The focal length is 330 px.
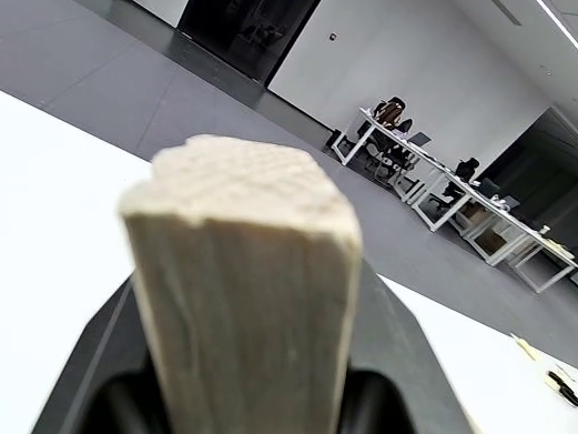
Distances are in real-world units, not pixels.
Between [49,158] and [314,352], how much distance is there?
40.9 cm

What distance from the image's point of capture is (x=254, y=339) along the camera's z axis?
53 millimetres

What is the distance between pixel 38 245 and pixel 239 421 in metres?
0.290

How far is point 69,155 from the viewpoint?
1.240ft

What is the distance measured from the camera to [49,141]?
1.231 feet

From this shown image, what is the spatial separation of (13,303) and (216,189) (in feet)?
0.839

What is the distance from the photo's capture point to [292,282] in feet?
0.164

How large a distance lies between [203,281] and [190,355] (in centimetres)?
1.4

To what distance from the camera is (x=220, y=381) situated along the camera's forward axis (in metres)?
0.055

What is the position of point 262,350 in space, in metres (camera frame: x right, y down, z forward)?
(-0.004, 0.021, 0.053)

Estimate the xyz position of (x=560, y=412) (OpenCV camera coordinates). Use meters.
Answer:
(0.513, 0.369, 0.656)

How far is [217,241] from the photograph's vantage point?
4.8cm

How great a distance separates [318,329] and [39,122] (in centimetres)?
47.2

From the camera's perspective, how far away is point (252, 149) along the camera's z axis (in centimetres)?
7.3

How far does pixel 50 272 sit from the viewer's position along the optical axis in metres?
0.258

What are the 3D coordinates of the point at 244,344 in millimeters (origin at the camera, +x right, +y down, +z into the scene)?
(-7, 20, 53)

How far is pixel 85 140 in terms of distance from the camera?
0.418 meters
